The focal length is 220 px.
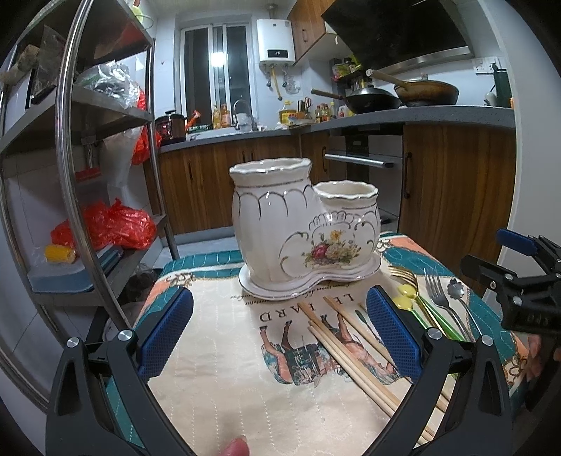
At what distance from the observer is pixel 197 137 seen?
1763mm

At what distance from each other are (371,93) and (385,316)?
1208mm

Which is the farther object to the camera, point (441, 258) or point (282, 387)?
point (441, 258)

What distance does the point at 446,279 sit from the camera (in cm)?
22.9

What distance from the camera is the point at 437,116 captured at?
15.06 inches

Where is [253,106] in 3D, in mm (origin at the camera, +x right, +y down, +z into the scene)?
(-245, -1236, 1908)

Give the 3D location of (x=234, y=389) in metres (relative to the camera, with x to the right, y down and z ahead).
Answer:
(-0.035, 0.130, 0.138)

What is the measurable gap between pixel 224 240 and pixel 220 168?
54.8 cm

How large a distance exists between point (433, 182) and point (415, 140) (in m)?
0.14

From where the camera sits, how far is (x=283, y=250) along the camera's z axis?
0.20 m

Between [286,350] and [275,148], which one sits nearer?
[286,350]

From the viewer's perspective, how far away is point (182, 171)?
1420 millimetres

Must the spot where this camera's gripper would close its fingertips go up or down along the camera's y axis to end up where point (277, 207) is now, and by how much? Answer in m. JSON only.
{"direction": "up", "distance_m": 0.055}

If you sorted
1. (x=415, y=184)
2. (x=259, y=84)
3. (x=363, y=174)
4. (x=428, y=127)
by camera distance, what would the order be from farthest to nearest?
(x=259, y=84)
(x=363, y=174)
(x=415, y=184)
(x=428, y=127)

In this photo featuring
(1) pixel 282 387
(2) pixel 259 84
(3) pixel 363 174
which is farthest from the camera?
(2) pixel 259 84

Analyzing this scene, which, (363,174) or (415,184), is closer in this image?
(415,184)

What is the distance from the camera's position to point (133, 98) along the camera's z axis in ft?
1.40

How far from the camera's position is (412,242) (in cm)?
33.5

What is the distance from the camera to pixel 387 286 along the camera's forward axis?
0.25m

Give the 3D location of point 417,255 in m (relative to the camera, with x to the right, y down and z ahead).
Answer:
(0.227, 0.042, 0.297)

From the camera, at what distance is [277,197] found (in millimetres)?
190

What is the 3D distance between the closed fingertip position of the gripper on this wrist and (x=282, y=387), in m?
0.09

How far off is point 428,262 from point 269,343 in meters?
0.26

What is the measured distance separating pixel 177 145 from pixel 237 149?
439 millimetres

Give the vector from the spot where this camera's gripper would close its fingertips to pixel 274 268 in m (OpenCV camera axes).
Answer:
(-0.003, 0.004, 0.084)

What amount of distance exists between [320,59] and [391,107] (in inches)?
43.45

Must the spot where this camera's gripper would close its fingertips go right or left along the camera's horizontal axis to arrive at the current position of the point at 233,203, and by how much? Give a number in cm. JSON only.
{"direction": "left", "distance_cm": 4.5}
